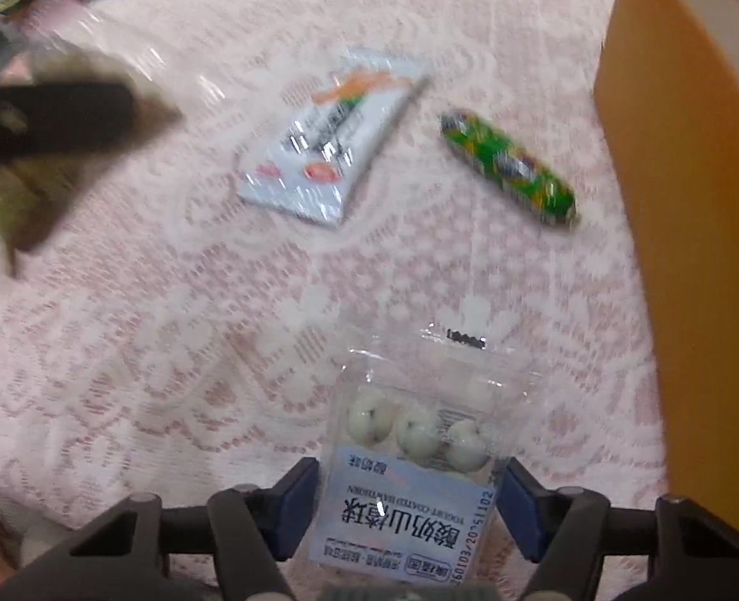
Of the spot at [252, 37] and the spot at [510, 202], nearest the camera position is the spot at [510, 202].
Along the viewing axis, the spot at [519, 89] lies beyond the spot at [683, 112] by 127 mm.
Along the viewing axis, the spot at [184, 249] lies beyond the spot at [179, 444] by 52 mm.
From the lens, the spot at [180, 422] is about 206 mm away.
